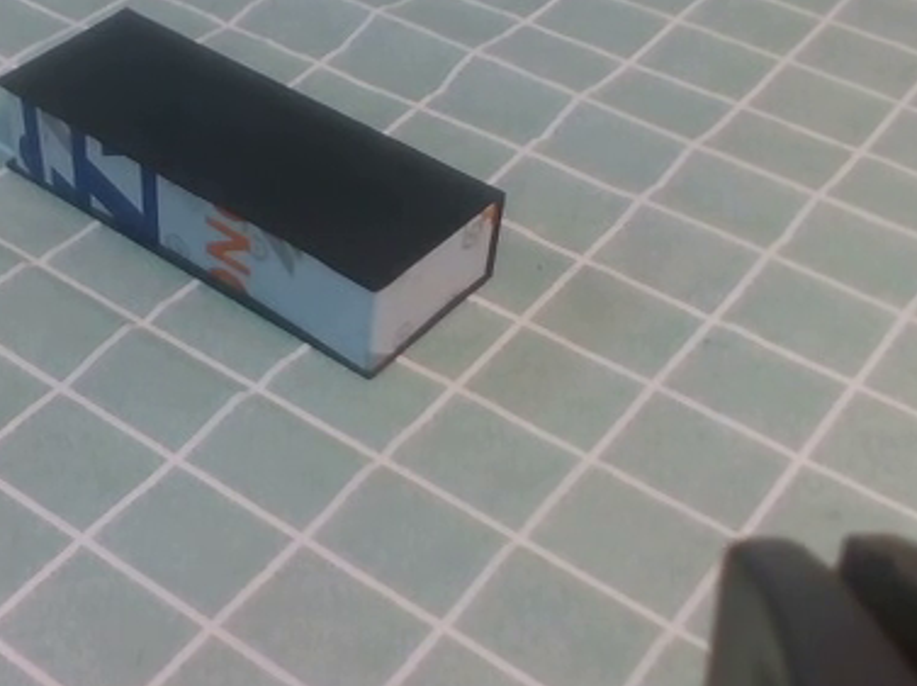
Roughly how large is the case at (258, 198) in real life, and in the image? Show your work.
Physical size ~ 18.7 cm
Opposite edges: (4, 75), (463, 298)
Size in the image = sqrt((463 - 4)**2 + (298 - 75)**2) = 510 px
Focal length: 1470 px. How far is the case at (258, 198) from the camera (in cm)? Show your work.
Depth = focal length * physical size / size in the image = 1470 * 18.7 / 510 = 53.9 cm
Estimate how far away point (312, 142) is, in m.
0.522
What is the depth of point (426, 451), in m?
0.476
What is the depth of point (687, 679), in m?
0.415
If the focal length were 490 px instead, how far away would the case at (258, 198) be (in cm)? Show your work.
Depth = focal length * physical size / size in the image = 490 * 18.7 / 510 = 18.0 cm
